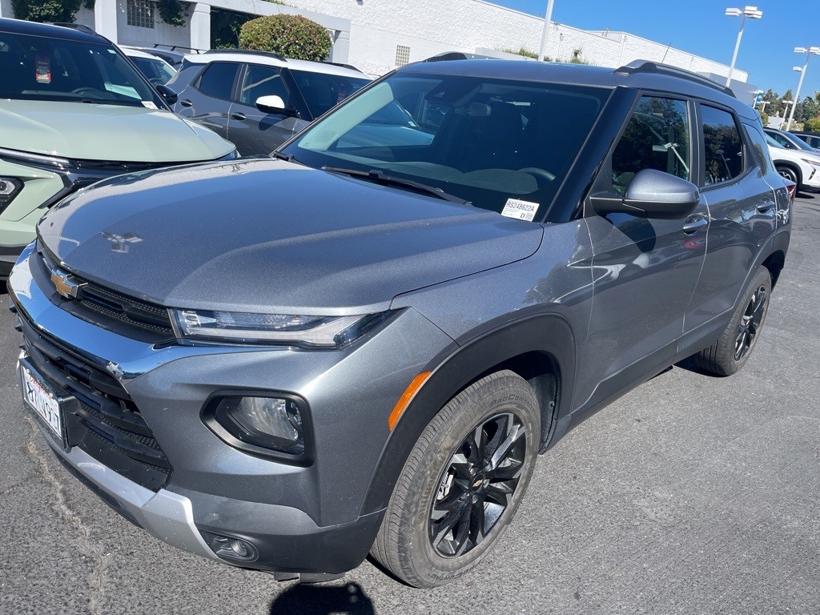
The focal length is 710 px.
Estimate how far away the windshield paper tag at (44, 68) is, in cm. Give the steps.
Edges: (43, 57), (43, 83)
Actual size ≈ 20.5 cm
Apparent size = 83 - 57 = 26 px
Distance from the camera = focal length × actual size / apparent size = 710 × 20.5 / 26 = 559.8 cm
